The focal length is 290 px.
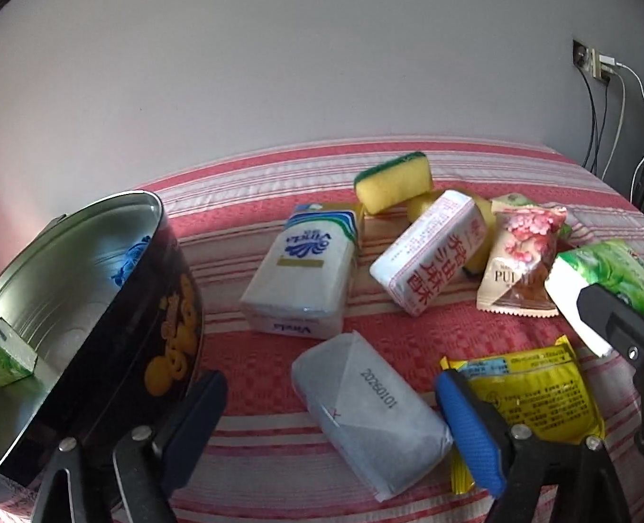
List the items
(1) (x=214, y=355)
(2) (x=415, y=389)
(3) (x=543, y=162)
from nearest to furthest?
(2) (x=415, y=389) → (1) (x=214, y=355) → (3) (x=543, y=162)

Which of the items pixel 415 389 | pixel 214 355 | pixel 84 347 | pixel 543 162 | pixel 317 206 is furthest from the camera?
pixel 543 162

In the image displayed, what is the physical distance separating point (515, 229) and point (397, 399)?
0.389ft

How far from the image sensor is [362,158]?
363 millimetres

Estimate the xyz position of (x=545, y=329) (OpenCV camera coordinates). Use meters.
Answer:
(0.133, 0.037, 0.131)

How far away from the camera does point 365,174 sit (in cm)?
18.8

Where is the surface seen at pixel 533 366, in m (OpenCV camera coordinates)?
(0.095, 0.044, 0.098)

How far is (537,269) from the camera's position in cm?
12.3

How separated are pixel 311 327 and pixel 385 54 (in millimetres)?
454

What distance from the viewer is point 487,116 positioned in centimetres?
45.0

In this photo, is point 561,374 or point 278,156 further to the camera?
point 278,156

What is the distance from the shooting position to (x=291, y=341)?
15.0 cm

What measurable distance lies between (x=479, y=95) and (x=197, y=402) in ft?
1.97

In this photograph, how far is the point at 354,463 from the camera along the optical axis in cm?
8.3

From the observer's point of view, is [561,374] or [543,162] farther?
[543,162]

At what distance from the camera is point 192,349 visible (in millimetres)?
141

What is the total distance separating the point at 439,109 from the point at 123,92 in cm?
55.0

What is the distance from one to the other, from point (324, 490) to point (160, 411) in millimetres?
83

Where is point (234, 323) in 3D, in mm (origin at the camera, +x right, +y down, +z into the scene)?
(-52, 36, 164)

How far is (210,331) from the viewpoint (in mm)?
162

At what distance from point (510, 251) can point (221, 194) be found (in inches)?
11.69

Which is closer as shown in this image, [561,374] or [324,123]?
[561,374]

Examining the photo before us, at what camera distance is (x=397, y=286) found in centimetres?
13.6
